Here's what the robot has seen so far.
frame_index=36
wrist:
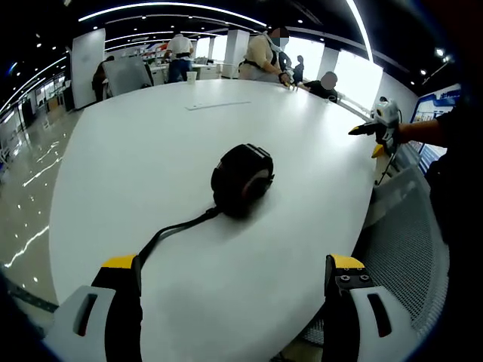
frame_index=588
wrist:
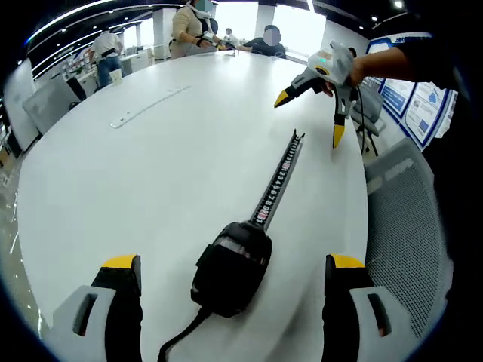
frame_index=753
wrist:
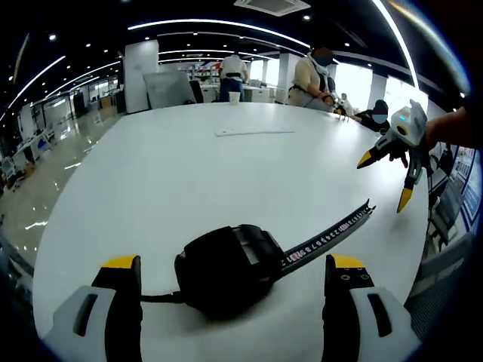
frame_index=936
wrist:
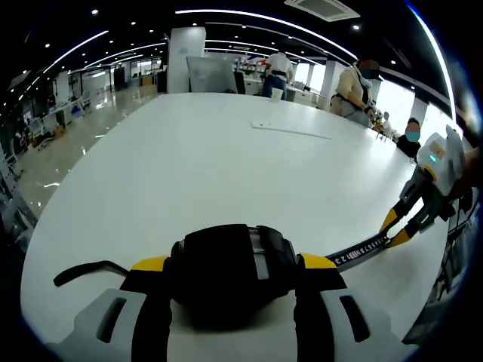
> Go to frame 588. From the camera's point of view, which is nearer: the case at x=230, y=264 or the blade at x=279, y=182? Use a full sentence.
From the camera's viewpoint, the closer of the case at x=230, y=264 and the blade at x=279, y=182 is the case.
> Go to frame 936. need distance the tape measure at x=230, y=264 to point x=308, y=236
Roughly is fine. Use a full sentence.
Going straight from the tape measure at x=230, y=264 to point x=308, y=236 covers 153 mm.
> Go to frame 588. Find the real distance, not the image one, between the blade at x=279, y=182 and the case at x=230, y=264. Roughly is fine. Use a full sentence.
Going straight from the blade at x=279, y=182 to the case at x=230, y=264 covers 171 mm.
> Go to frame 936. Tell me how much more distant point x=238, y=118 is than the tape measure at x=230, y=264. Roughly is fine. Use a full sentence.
The distance from the camera to point x=238, y=118 minus the distance to the tape measure at x=230, y=264 comes out to 440 mm.
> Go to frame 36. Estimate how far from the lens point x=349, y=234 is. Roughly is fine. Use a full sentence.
Point x=349, y=234 appears at a camera distance of 235 mm.
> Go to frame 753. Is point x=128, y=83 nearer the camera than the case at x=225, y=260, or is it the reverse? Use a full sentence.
Out of point x=128, y=83 and the case at x=225, y=260, closest to the camera is the case at x=225, y=260.
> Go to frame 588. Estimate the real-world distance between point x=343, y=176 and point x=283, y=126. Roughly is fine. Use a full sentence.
Measured point to point, point x=343, y=176 and point x=283, y=126 are 183 mm apart.
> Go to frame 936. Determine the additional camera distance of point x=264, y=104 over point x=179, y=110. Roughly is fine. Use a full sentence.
Depth-wise, point x=264, y=104 exceeds point x=179, y=110 by 221 mm.
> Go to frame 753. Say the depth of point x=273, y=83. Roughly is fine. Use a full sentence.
Along the camera's viewing axis, point x=273, y=83 is 4972 mm out.
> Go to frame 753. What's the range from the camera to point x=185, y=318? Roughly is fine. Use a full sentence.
From the lens, point x=185, y=318 is about 111 mm away.
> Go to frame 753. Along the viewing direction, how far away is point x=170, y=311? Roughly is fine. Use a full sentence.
The camera is separated from point x=170, y=311 by 113 mm.
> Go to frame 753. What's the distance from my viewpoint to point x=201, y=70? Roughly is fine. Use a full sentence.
The picture puts point x=201, y=70 at a depth of 4294 mm.
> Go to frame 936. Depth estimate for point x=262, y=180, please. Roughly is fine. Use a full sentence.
Point x=262, y=180 lies at roughly 261 mm from the camera.
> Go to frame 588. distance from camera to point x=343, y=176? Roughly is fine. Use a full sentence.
Point x=343, y=176 is at a depth of 292 mm.
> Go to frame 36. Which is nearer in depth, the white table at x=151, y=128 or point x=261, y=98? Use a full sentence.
For the white table at x=151, y=128 versus point x=261, y=98, closer to the camera is the white table at x=151, y=128.
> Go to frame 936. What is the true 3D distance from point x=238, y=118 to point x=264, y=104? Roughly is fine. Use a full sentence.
The vector from point x=238, y=118 to point x=264, y=104 has a length of 333 mm.
